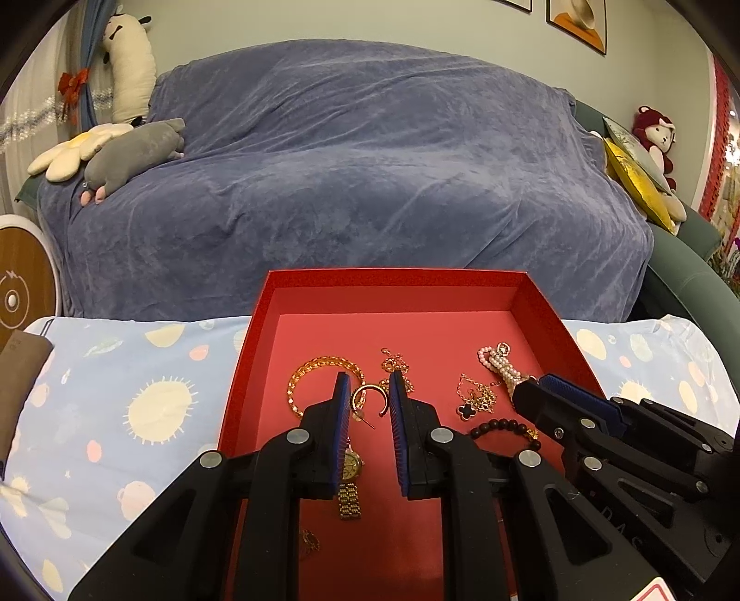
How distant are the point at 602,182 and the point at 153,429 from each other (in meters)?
1.414

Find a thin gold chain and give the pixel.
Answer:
[393,363]

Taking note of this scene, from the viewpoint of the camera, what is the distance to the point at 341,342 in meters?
0.238

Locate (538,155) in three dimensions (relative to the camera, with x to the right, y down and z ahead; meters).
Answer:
(0.633, -0.590, 0.837)

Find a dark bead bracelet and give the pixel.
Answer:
(507, 426)

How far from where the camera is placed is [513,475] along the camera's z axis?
6.3cm

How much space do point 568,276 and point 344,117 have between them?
0.858 metres

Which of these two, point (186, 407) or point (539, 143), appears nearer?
point (186, 407)

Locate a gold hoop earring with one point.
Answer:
(370,400)

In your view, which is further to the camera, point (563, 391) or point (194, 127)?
point (194, 127)

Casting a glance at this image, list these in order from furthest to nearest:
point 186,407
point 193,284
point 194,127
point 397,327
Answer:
point 194,127, point 193,284, point 397,327, point 186,407

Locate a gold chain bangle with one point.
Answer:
(299, 374)

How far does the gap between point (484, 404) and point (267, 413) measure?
0.518ft

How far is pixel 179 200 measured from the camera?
21.66 inches

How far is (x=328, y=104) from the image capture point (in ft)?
2.538

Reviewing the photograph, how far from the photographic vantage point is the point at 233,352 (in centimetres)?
22.1

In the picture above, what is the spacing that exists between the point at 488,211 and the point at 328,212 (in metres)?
0.374

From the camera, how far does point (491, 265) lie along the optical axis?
26.26 inches

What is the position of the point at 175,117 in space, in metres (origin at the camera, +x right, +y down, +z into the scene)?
(-0.854, -0.843, 0.807)

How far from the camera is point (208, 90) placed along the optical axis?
0.801 metres

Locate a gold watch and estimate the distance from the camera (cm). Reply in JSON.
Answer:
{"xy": [352, 481], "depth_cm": 15.1}

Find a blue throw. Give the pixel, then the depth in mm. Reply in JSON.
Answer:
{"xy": [352, 161], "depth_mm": 658}

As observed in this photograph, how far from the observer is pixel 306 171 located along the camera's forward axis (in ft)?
1.980
